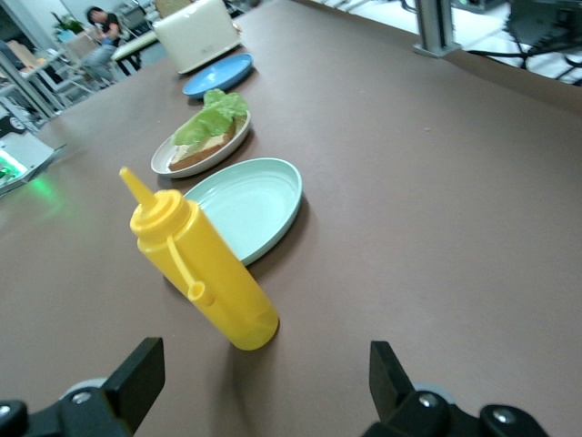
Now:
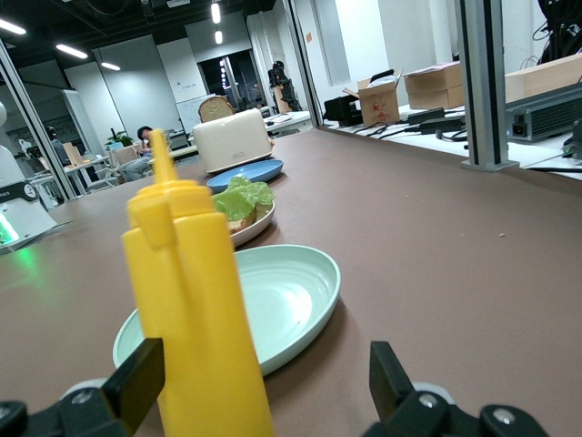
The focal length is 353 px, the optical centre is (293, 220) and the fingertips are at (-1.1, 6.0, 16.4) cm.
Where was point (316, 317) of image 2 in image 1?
[286, 215]
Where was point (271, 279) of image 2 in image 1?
[253, 186]
